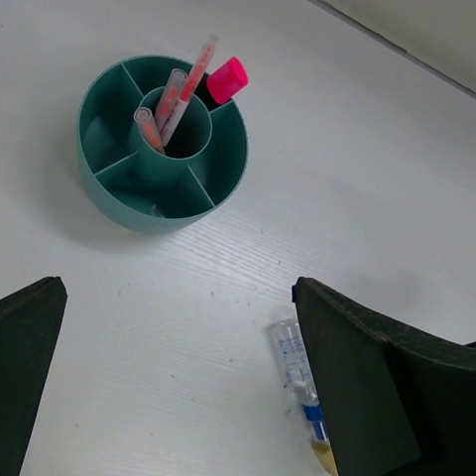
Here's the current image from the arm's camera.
The longest visible dimension of the pink cap at (229,78) is 35 mm.
The pink cap at (229,78) measures 24 mm across.
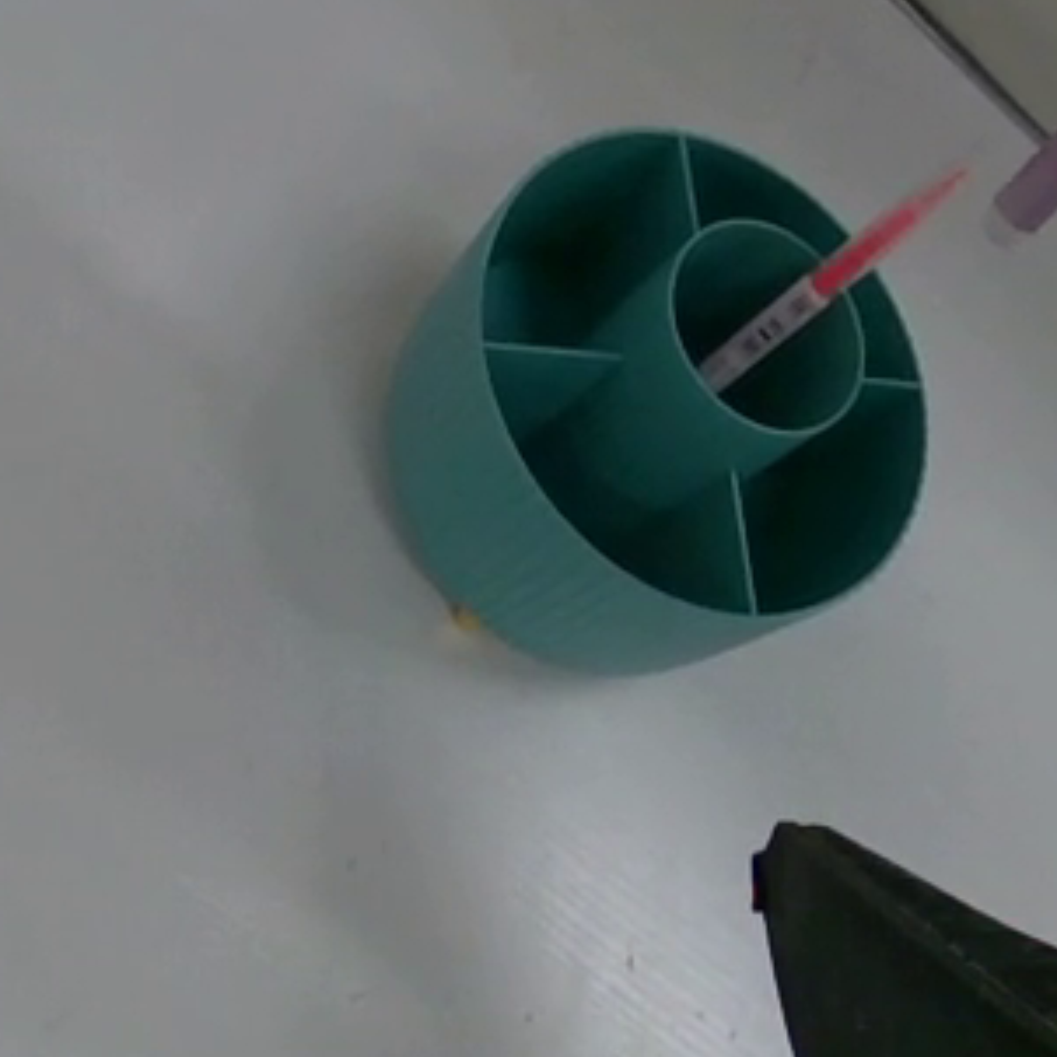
The teal organiser cup at (631,519) measures 146 mm across.
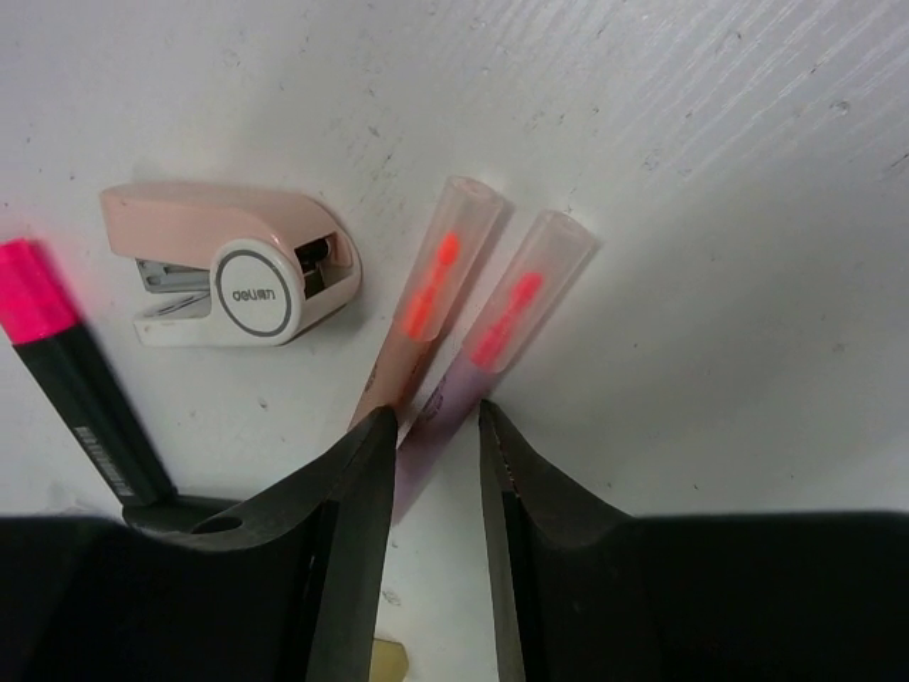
The small pink stapler at (263,262) measures 40 mm across.
